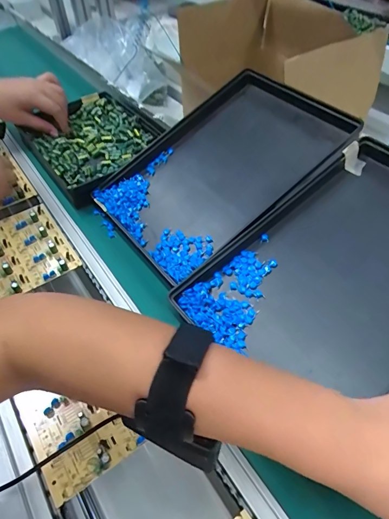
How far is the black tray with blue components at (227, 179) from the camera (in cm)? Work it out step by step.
Edges: (144, 257), (327, 106)
True size ≈ 29.3 cm
Size in pixels = √((327 − 144)² + (257 − 106)²) = 237 px
Focal length ≈ 350 px
Depth = focal length × true size / size in pixels = 350 × 29.3 / 237 = 43.3 cm
